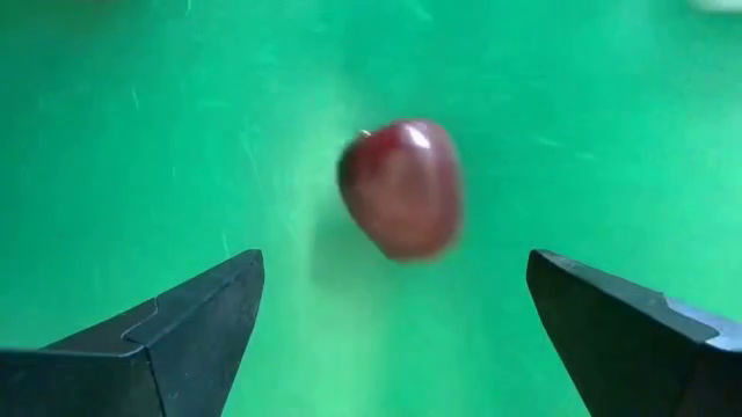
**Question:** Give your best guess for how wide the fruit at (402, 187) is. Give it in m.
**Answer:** 0.061 metres

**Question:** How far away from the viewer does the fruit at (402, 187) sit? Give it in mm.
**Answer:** 179 millimetres

